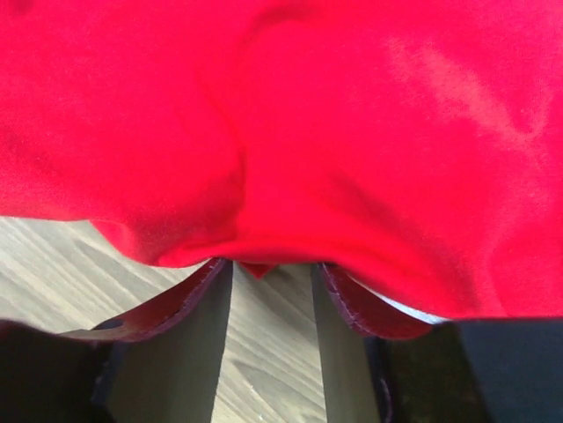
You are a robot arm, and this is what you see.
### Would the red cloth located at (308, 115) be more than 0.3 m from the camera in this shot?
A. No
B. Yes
A

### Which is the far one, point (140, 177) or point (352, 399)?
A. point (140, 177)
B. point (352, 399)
A

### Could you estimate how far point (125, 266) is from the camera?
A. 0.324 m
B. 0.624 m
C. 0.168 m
C

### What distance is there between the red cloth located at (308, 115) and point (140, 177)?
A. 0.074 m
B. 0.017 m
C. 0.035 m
A

